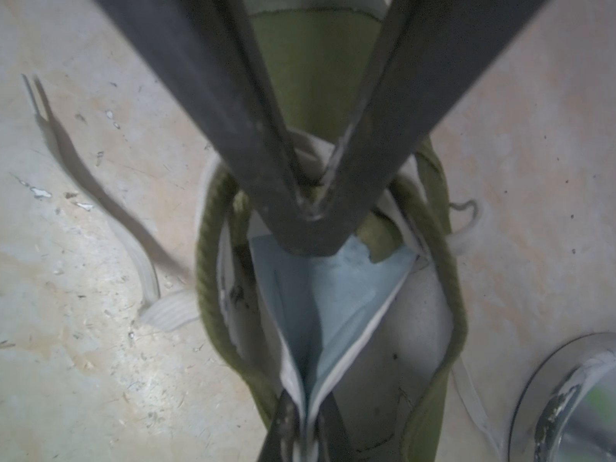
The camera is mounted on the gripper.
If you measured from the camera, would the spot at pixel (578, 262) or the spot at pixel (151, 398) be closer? The spot at pixel (151, 398)
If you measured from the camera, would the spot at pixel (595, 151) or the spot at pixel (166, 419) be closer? The spot at pixel (166, 419)
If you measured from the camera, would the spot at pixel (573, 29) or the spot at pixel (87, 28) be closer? The spot at pixel (87, 28)
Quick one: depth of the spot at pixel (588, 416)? 15.8 cm
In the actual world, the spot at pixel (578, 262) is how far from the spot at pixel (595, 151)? 7.5 cm
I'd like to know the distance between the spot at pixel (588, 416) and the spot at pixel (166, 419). 26.0 cm
